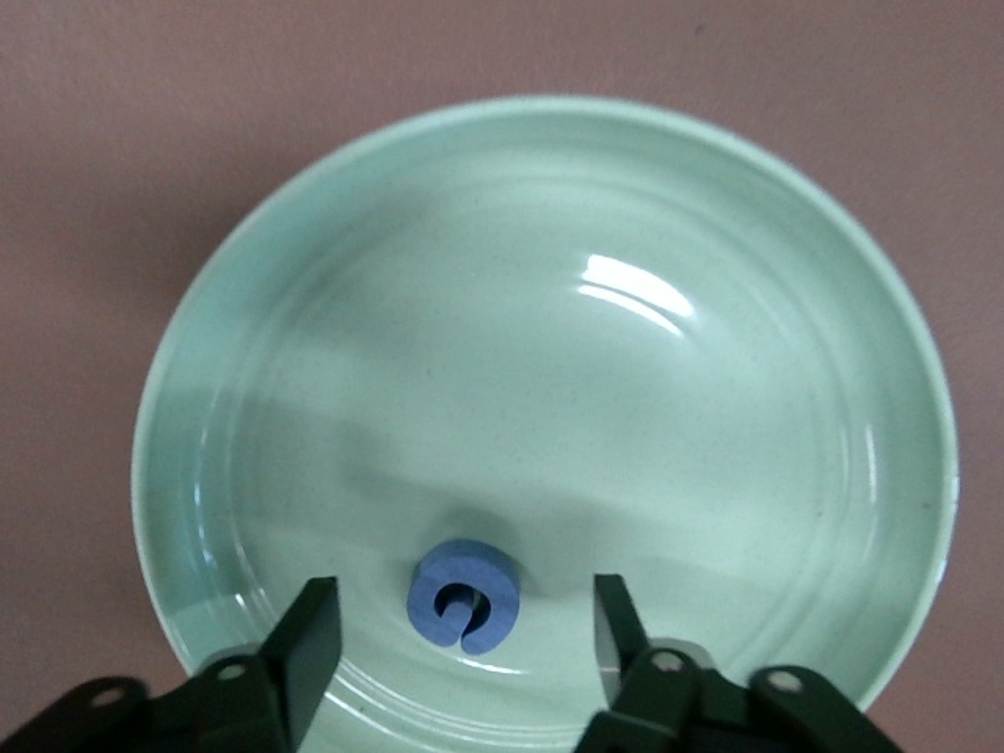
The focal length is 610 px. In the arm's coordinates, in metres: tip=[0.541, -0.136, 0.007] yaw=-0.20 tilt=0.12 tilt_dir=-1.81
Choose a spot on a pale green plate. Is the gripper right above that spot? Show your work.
Pale green plate: at (570, 333)
Spot straight below the gripper: (466, 595)
Offset right in the image: about 0.028 m
Offset up in the image: about 0.071 m
Image right, in the arm's axes = (cos(yaw), sin(yaw)) = (cos(-0.20), sin(-0.20)) = (0.980, -0.199)
Image up, in the arm's axes = (-sin(yaw), cos(yaw)) = (0.199, 0.980)
Move = offset right * image right + offset up * image up = 0.028 * (0.980, -0.199) + 0.071 * (0.199, 0.980) = (0.042, 0.064) m
Goal = tip + move = (0.541, -0.136) + (0.042, 0.064) = (0.583, -0.072) m
Length of the move = sqrt(0.042^2 + 0.064^2) = 0.077 m
Lined up (within 0.02 m)? 0.077 >= 0.02, so no
